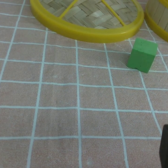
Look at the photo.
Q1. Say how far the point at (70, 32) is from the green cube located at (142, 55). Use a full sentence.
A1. From the point at (70, 32) to the green cube located at (142, 55) it is 12.2 cm.

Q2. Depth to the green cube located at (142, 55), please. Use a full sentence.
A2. The depth at the green cube located at (142, 55) is 29.9 cm.

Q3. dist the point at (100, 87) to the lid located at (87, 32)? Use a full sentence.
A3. The point at (100, 87) and the lid located at (87, 32) are 10.7 cm apart.

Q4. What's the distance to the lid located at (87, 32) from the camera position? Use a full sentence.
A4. The distance between the camera and the lid located at (87, 32) comes out to 33.9 cm.

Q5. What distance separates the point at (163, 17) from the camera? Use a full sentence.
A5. Measured from the camera, the point at (163, 17) is 37.9 cm away.

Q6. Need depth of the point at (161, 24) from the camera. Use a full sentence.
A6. The distance from the camera to the point at (161, 24) is 38.7 cm.

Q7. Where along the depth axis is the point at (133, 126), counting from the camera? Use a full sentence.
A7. The depth of the point at (133, 126) is 24.4 cm.

